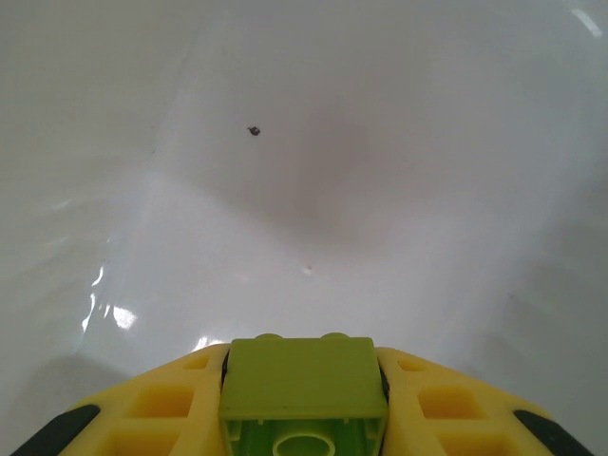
Question: What's the depth to the spot at pixel 103,30?
[a] 33mm [b] 60mm [c] 111mm [d] 18mm
Answer: c

Question: Estimate the camera's range to the lime green lego at 302,375.
[a] 102mm [b] 151mm [c] 68mm
Answer: c

Question: Not the pixel distance, the real one: how far is the lime green lego at 302,375 from the spot at pixel 277,163?
[a] 33mm [b] 71mm
Answer: b

Question: Are the camera and the spot at pixel 277,163 separated by more than 70mm?
[a] Yes [b] No
Answer: a

Question: how much further is the spot at pixel 437,332 than the spot at pixel 598,288 from the cam
[a] 15mm [b] 29mm
Answer: b

Question: Which of the spot at pixel 445,326 and the spot at pixel 176,113 is at the greater distance from the camera?
[a] the spot at pixel 176,113 [b] the spot at pixel 445,326
Answer: b

Question: Checking: how far is the spot at pixel 459,357 from my camera right now?
[a] 138mm [b] 79mm
Answer: a

